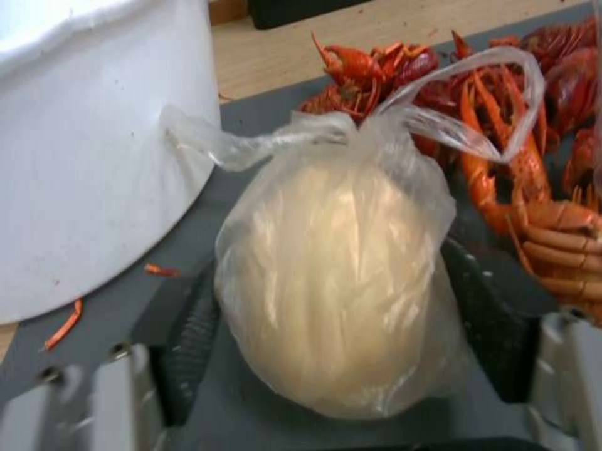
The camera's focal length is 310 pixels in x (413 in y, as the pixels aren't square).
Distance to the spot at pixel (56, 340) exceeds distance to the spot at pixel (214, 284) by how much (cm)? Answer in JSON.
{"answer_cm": 3.2}

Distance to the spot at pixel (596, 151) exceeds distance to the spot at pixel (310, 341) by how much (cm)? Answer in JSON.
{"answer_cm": 2.8}

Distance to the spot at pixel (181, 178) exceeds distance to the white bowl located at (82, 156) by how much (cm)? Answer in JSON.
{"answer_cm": 4.8}

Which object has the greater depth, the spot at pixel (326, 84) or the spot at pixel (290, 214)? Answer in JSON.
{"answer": "spot at pixel (326, 84)"}

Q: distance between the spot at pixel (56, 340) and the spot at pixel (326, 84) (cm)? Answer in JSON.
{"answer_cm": 21.6}

